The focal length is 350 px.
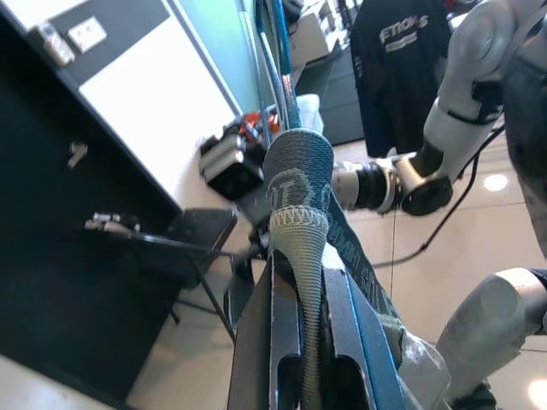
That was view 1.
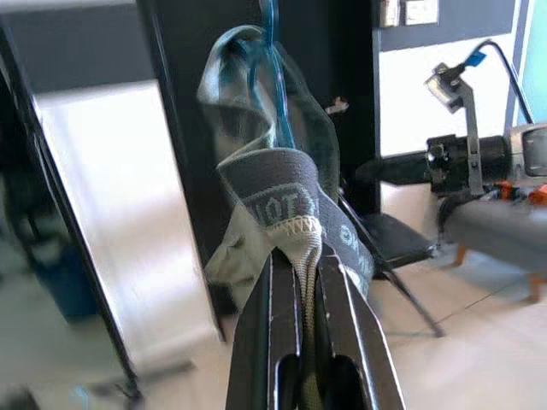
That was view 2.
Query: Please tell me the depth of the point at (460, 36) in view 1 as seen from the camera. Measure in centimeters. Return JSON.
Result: {"estimate_cm": 32.0}
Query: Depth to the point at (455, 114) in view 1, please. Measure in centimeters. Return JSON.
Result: {"estimate_cm": 37.0}
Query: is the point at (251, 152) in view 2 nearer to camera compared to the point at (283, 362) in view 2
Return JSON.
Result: {"estimate": false}
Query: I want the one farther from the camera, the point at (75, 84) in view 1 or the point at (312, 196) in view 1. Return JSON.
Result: {"estimate": "point at (75, 84) in view 1"}
